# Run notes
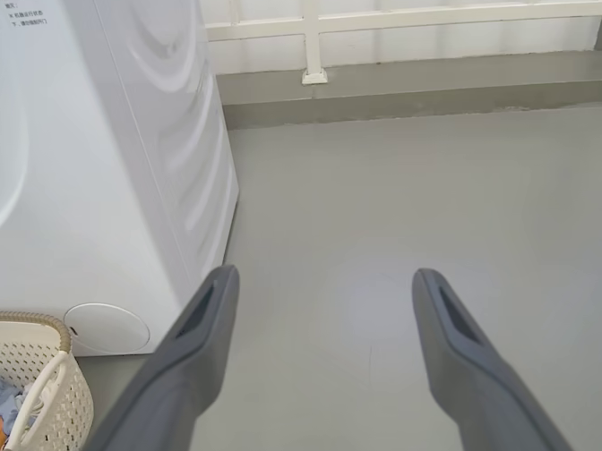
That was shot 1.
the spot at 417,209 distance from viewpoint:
33.1 inches
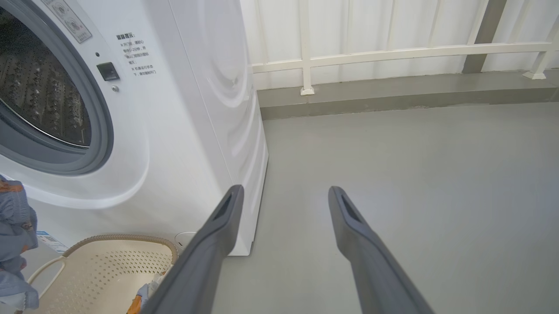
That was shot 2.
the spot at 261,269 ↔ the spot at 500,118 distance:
42.4 inches
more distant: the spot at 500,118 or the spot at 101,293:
The spot at 500,118
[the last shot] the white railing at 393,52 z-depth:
39.0 inches
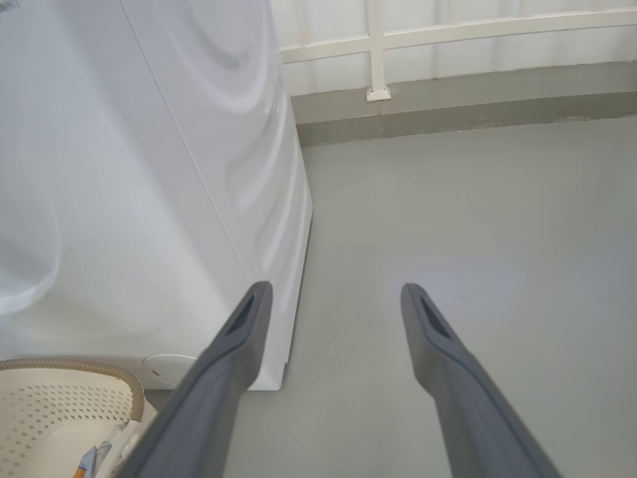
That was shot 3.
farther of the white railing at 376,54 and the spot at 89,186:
The white railing at 376,54
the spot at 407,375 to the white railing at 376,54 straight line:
31.7 inches
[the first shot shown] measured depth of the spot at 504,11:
43.8 inches
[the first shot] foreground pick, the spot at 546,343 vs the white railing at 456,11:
The spot at 546,343
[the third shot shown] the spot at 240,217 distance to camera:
13.3 inches
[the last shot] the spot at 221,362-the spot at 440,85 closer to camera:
The spot at 221,362
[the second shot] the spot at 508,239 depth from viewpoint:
18.3 inches
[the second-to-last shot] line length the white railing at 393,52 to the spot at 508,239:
33.5 inches
